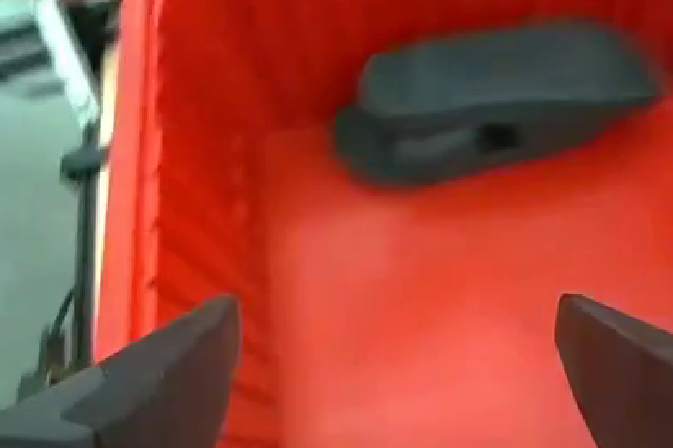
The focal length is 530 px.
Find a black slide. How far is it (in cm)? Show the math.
Location: (492, 94)
Edge pixels: (336, 134), (644, 59)
Size in pixels = sqrt((644 - 336)^2 + (134 - 59)^2) = 317 px
Physical size: about 24.7 cm
Distance = focal length * physical size / size in pixels = 530 * 24.7 / 317 = 41.3 cm
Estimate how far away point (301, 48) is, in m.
0.422
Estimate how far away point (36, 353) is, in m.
0.472
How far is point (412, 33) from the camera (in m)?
0.426
